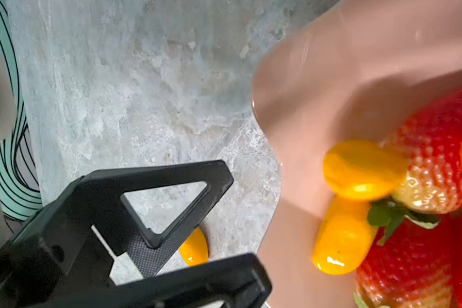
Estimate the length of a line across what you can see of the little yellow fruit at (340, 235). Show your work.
Real span ≈ 2.3 cm
Edge pixels: (319, 228), (370, 245)
Apparent span = sqrt((370 - 319)^2 + (245 - 228)^2) = 54 px
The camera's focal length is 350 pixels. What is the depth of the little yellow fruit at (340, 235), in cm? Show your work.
Distance = focal length * real span / apparent span = 350 * 2.3 / 54 = 14.9 cm
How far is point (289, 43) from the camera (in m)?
0.147
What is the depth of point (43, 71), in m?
0.458
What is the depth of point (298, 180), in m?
0.176
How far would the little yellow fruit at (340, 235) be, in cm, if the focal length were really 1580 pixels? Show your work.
Distance = focal length * real span / apparent span = 1580 * 2.3 / 54 = 67.3 cm
